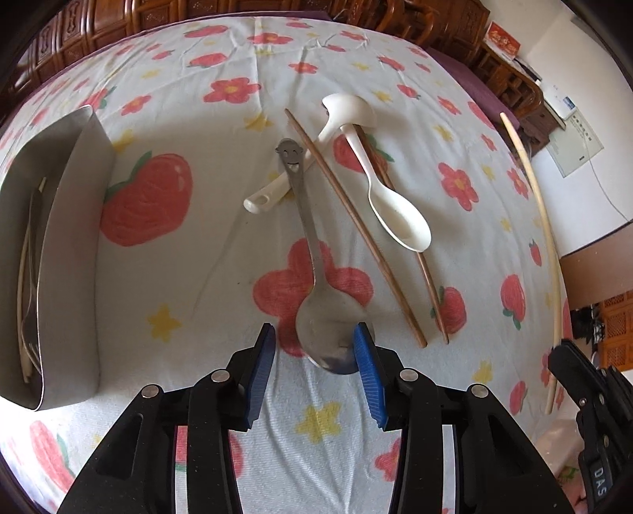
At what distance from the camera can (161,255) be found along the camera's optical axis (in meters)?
0.126

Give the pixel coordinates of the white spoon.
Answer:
(395,213)

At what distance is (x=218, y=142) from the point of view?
0.157 meters

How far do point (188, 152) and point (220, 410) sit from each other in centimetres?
17.2

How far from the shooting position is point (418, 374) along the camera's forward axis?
0.077 meters

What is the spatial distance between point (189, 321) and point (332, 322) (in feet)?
0.259

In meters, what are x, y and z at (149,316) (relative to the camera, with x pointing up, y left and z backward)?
(-0.027, 0.096, -0.114)

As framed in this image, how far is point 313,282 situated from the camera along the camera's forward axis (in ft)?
0.462

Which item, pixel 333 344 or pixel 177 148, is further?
pixel 177 148

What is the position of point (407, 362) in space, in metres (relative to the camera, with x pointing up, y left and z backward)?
(-0.059, -0.058, -0.138)

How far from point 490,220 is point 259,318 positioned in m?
0.233

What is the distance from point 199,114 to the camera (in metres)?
0.163

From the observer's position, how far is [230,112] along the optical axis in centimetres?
17.0

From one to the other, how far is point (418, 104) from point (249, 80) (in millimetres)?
204

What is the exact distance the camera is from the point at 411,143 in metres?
0.202

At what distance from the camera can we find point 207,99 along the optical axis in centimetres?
17.1

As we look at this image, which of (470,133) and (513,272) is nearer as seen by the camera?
(513,272)

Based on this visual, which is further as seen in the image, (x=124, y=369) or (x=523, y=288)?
(x=523, y=288)
